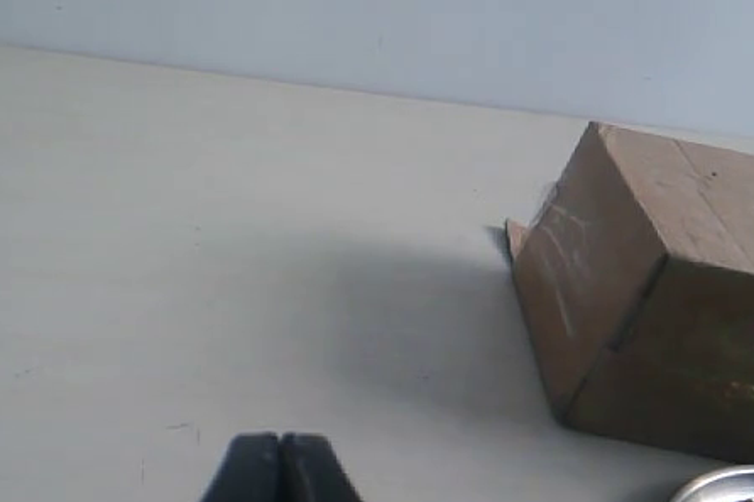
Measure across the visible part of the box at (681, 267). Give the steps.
Actual size: about 16.2 cm
Endpoints: (647, 442), (706, 147)
Size in the image = sqrt((706 - 647)^2 + (442 - 147)^2) = 301 px
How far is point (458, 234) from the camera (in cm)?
54.0
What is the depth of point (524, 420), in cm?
40.4
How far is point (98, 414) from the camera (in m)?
0.352
